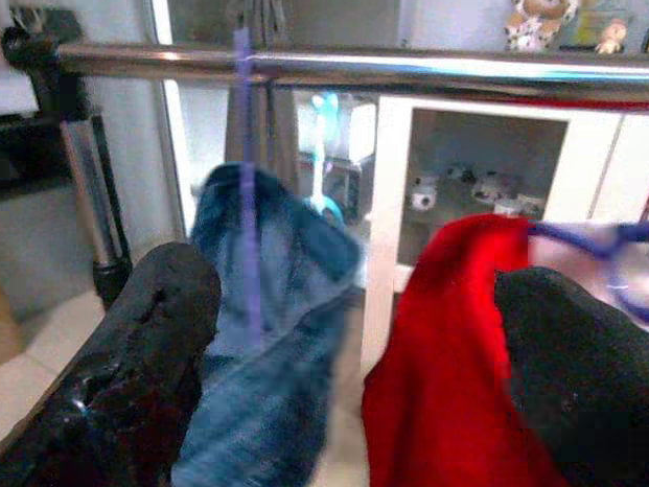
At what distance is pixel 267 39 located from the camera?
3.801 ft

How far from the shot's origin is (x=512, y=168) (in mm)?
810

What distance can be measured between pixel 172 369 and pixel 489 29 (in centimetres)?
107.3

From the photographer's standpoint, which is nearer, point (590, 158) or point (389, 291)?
point (590, 158)

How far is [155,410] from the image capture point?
0.063 meters

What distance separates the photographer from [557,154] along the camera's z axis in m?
0.706

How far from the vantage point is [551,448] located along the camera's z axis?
0.257 feet

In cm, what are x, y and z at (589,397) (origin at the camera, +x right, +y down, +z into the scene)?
(4.4, 2.6, 6.9)

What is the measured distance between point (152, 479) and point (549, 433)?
7.0 centimetres

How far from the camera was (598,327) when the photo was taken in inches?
2.87

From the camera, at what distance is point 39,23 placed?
3.906 ft

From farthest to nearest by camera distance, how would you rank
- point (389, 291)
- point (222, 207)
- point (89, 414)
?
1. point (389, 291)
2. point (222, 207)
3. point (89, 414)

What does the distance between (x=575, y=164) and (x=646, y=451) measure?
70.1cm

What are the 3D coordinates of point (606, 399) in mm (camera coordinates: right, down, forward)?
(45, 25, 66)

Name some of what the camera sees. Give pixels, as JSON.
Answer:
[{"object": "rail", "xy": [412, 67]}]

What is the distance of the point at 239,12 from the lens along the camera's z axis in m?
1.223

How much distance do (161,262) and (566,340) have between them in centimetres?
7.9

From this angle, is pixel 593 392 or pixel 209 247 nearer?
pixel 593 392
